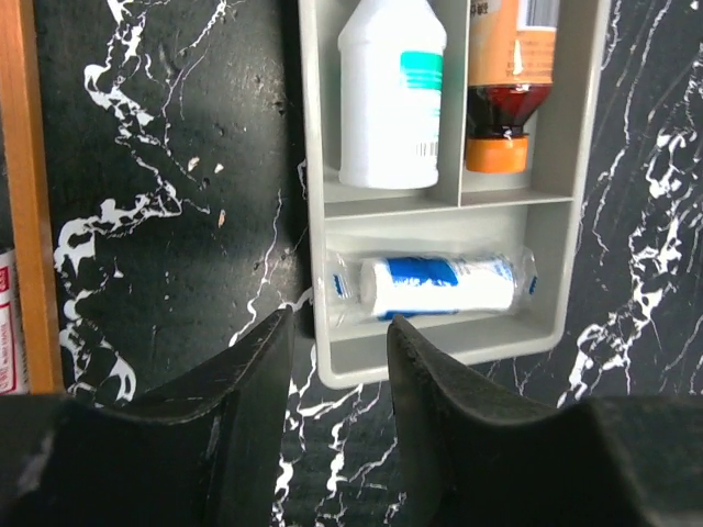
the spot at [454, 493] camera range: 63 millimetres
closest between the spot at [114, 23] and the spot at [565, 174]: the spot at [114, 23]
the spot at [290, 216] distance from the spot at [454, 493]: 174 millimetres
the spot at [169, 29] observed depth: 182 millimetres
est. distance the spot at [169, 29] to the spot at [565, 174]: 201 millimetres
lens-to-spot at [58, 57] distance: 175 millimetres
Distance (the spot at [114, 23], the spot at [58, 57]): 27 millimetres
